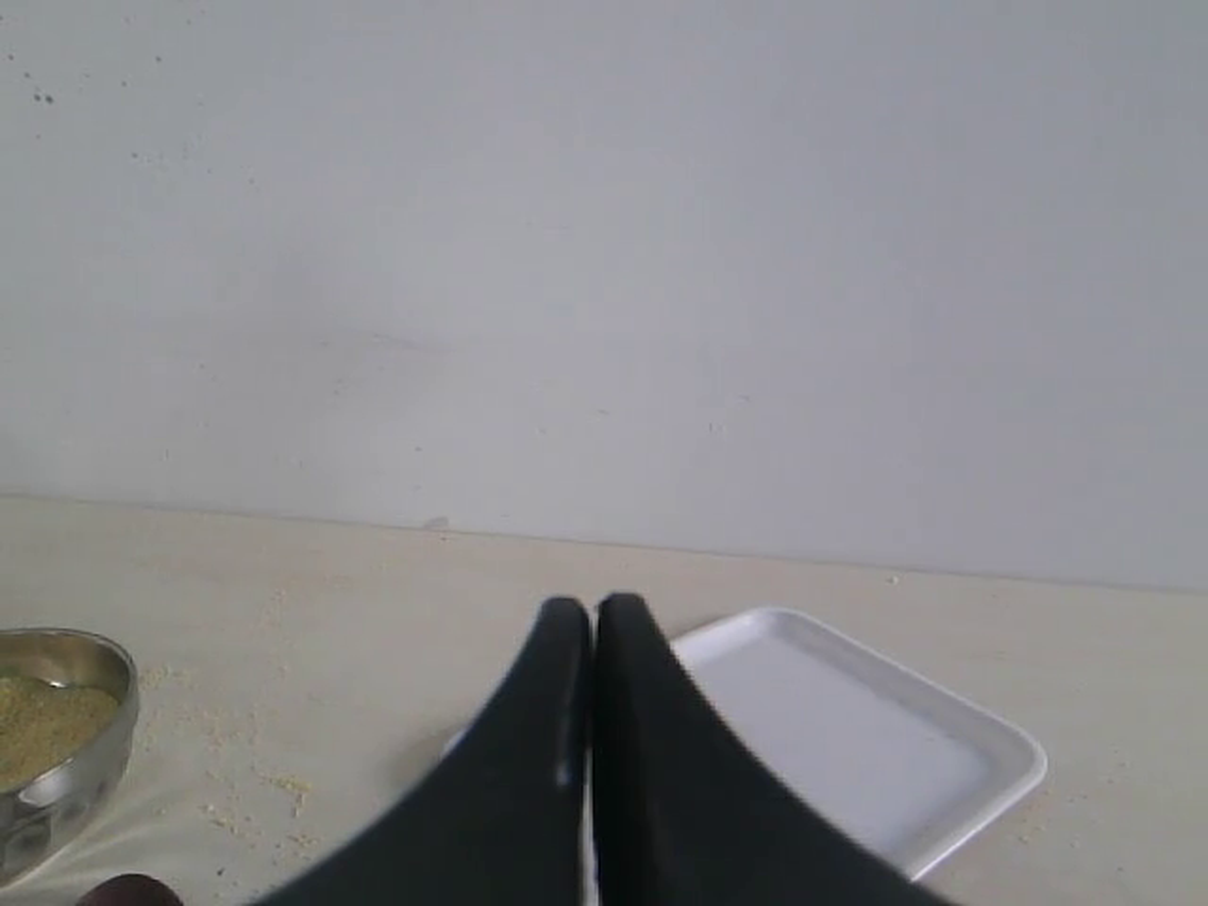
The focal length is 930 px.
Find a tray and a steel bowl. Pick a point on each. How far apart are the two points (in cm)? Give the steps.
Tray: at (850, 725), depth ≈ 51.0 cm
Steel bowl: at (76, 757), depth ≈ 37.0 cm
Offset across the image ≈ 34.4 cm
Depth offset = 51.0 - 37.0 = 14.0 cm
Straight-line distance = √(offset across the image² + depth offset²) = √(34.4² + 14.0²) = 37.1 cm
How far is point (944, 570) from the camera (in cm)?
68.8
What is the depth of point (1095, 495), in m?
0.65
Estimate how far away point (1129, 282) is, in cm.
60.1
